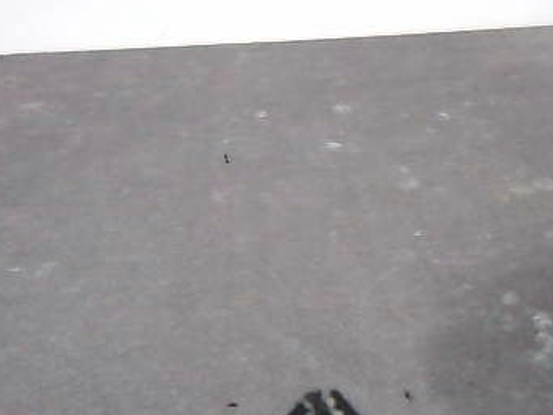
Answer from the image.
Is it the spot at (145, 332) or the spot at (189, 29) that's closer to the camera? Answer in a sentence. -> For the spot at (145, 332) versus the spot at (189, 29), closer to the camera is the spot at (145, 332).
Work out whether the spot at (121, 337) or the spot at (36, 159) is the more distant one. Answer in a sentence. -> Checking the spot at (121, 337) against the spot at (36, 159), the farther from the camera turns out to be the spot at (36, 159).
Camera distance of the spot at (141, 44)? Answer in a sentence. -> The image puts the spot at (141, 44) at a depth of 766 mm.
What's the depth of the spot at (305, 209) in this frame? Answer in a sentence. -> The spot at (305, 209) appears at a camera distance of 449 mm.
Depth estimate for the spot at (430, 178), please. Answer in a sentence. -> The spot at (430, 178) appears at a camera distance of 478 mm.
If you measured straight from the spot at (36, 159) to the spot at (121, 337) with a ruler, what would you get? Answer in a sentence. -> Between the spot at (36, 159) and the spot at (121, 337), the distance is 228 mm.
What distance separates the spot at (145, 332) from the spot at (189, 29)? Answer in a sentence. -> Between the spot at (145, 332) and the spot at (189, 29), the distance is 480 mm.
